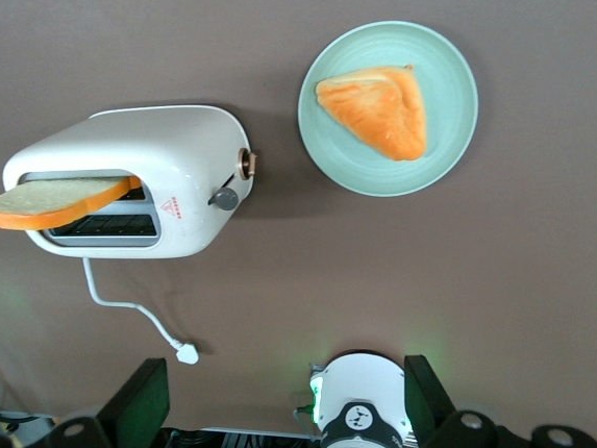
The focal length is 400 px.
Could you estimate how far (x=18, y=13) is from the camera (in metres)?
0.495

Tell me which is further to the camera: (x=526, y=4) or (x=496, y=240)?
(x=496, y=240)

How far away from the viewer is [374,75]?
16.72 inches

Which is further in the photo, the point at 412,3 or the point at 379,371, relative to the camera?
the point at 379,371

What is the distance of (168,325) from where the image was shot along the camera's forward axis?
718mm

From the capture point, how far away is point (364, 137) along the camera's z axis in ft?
1.464

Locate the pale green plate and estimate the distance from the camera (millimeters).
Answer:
(451, 108), 441 millimeters

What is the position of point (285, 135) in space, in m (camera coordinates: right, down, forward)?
(-0.016, -0.111, 0.506)

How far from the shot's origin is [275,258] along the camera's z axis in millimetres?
604

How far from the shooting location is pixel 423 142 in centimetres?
45.1

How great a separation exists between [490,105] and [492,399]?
49.6 cm

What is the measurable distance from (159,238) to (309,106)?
223 millimetres

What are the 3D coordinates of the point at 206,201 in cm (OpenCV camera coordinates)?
(-9.0, -2.2, 39.9)

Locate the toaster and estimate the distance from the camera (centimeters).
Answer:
(177, 152), 38.2 centimeters

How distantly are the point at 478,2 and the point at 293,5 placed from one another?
0.194 metres

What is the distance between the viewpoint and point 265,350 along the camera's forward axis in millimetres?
705

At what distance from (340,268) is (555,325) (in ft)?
1.069

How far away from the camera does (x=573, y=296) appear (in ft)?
1.775
